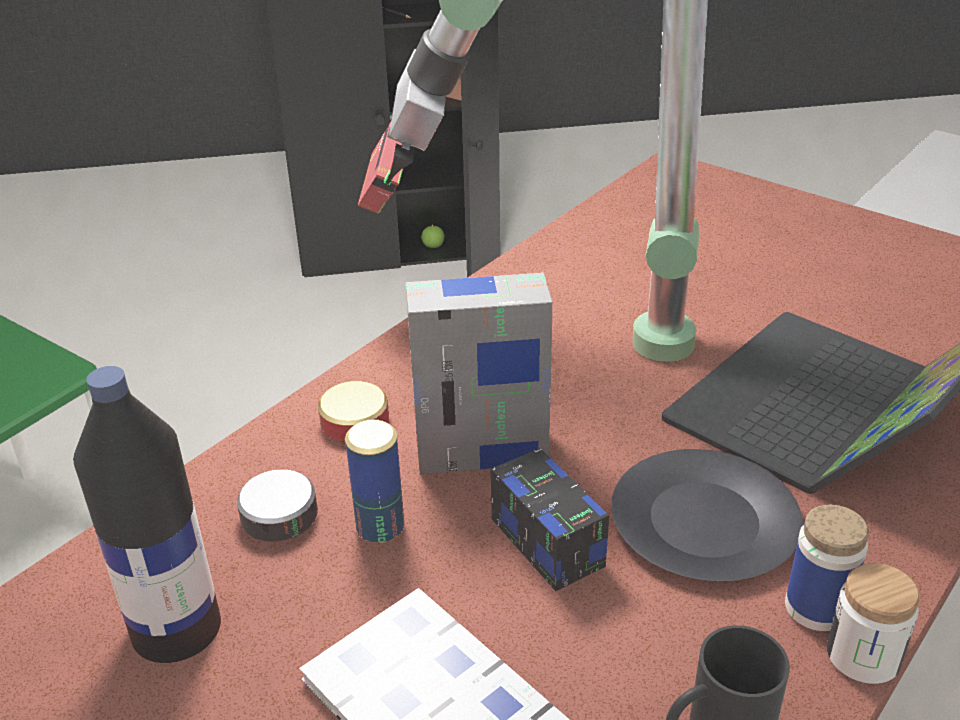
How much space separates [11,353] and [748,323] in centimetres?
142.0

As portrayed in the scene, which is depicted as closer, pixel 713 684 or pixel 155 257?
pixel 713 684

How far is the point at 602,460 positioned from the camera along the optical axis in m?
1.246

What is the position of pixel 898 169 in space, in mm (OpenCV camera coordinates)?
(1172, -534, 2972)

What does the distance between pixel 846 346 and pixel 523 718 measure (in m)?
0.722

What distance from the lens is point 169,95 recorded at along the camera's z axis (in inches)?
146.18

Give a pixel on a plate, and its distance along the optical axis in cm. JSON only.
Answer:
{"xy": [706, 514], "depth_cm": 116.4}

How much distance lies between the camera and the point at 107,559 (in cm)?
95.4

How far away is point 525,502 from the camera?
1.083m

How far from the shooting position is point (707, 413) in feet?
4.247

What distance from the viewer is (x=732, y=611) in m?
1.058

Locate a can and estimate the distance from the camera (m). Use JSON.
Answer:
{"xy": [375, 480], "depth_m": 1.086}

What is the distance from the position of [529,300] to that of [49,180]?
3.109 metres

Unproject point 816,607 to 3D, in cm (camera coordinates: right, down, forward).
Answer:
(32.1, 23.6, 101.3)

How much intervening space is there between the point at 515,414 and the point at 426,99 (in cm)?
38.4

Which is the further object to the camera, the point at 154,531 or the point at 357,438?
the point at 357,438

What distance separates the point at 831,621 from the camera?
1.021 meters

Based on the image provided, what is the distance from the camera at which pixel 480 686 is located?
3.188 ft

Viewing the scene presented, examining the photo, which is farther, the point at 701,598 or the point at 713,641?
the point at 701,598
